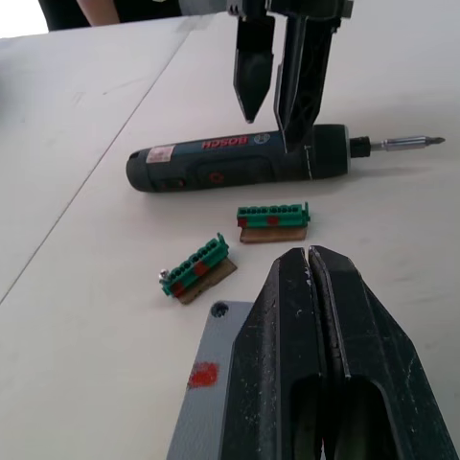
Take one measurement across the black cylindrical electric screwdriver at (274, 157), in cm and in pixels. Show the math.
True size ~ 21.7 cm
Edge pixels: (128, 176), (430, 137)
Size in pixels = sqrt((430 - 128)**2 + (176 - 137)**2) = 305 px
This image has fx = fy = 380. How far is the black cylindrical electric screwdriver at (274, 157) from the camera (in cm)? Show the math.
Distance from the camera = focal length * true size / size in pixels = 380 * 21.7 / 305 = 27.0 cm
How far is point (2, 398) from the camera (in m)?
0.192
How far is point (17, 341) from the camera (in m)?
0.215
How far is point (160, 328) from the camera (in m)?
0.206
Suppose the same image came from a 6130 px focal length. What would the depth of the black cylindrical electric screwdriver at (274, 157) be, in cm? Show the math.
Distance from the camera = focal length * true size / size in pixels = 6130 * 21.7 / 305 = 436.1 cm
